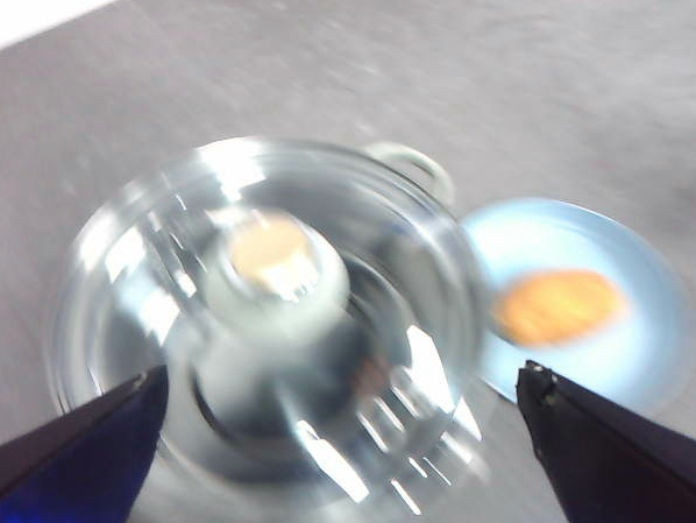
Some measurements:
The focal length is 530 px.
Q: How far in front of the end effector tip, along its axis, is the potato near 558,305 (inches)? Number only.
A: 10.4
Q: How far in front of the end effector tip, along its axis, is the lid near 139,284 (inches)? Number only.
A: 7.6
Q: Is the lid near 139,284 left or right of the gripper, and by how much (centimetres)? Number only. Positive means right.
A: -12.9
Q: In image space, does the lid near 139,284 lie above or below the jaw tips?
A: above
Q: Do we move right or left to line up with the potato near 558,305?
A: right
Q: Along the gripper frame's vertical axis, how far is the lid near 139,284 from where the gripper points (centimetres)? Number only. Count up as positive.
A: -5.1
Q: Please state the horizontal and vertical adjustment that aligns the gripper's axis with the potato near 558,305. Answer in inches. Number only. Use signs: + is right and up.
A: (6.6, -3.8)
